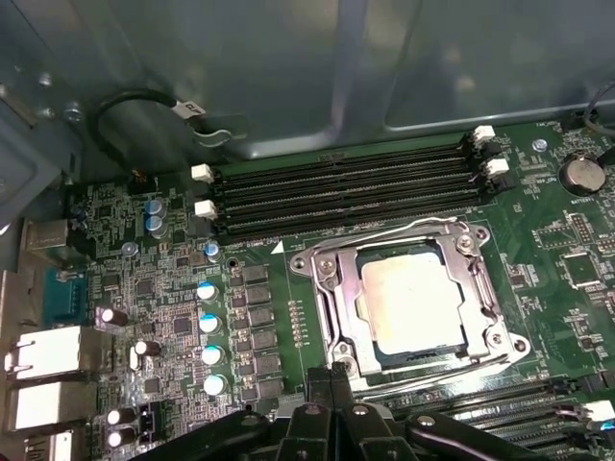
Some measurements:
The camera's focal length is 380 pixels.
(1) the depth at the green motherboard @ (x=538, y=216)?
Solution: roughly 19.9 cm
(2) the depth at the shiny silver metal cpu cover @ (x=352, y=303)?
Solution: roughly 17.5 cm
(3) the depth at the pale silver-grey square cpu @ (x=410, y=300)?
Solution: roughly 17.4 cm
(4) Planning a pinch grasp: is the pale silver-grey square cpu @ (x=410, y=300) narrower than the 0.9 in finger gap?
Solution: no
